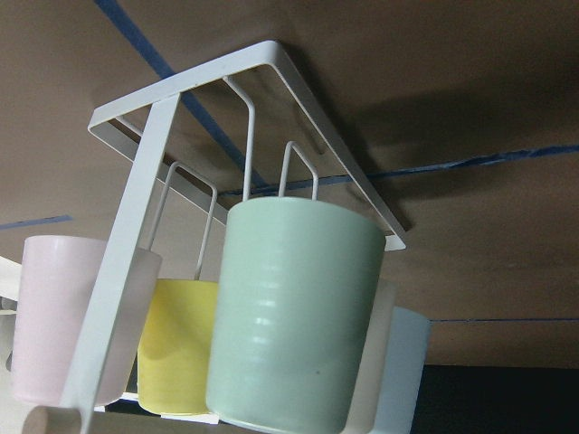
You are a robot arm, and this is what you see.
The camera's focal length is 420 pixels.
Taking depth into account, the point at [555, 378] and the point at [498, 229] are 70.8 cm apart.
In this image, the depth of the point at [498, 229] is roughly 34.7 cm.
Looking at the point at [478, 127] and the point at [474, 309], the camera sits closer to the point at [478, 127].
A string stretched from the point at [480, 136] to the point at [346, 367] would measure 16.3 cm.
